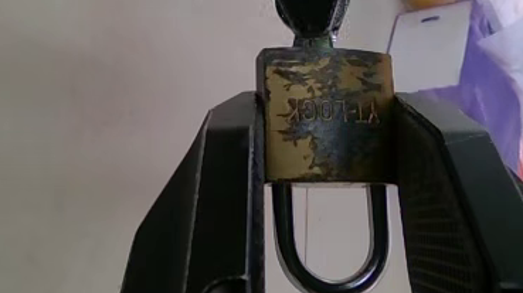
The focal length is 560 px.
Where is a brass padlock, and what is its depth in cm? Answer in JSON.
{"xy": [330, 116], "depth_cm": 9.3}
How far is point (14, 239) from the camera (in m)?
0.152
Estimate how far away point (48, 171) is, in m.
0.166
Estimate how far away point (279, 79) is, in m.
0.095
